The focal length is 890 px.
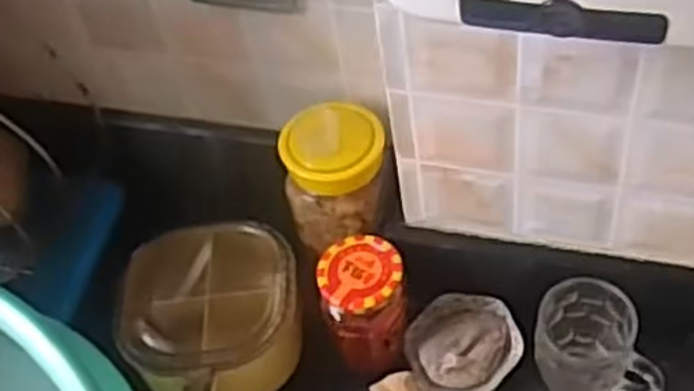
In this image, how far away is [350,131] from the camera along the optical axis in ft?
2.291

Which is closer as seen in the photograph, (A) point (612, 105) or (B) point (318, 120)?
(A) point (612, 105)

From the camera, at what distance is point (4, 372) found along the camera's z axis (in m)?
0.781

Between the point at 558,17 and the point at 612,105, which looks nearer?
the point at 558,17

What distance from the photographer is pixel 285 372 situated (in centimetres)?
73.8

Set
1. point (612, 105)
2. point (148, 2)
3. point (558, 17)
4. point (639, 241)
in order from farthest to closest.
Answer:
point (148, 2)
point (639, 241)
point (612, 105)
point (558, 17)

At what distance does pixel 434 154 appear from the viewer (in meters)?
0.646

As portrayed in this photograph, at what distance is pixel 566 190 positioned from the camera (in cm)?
63.9

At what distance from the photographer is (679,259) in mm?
656

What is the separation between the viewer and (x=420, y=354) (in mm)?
735

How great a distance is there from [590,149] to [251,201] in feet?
1.542

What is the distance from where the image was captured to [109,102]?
839mm

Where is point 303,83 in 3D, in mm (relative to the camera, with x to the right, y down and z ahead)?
(-34, -94, 748)

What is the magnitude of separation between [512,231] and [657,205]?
0.117 metres

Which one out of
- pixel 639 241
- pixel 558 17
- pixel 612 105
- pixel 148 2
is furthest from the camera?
pixel 148 2

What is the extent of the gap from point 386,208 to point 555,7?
32.7cm

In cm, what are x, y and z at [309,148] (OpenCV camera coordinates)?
(-2.7, -3.7, 69.9)

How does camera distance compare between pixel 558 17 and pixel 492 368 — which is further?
pixel 492 368

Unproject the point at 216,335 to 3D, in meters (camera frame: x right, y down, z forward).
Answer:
(-0.099, 0.109, 0.716)

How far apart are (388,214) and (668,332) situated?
25.4cm

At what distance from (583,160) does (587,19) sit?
204 mm

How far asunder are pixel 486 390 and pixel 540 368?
4.9 cm

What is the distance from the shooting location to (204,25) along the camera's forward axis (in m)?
0.726
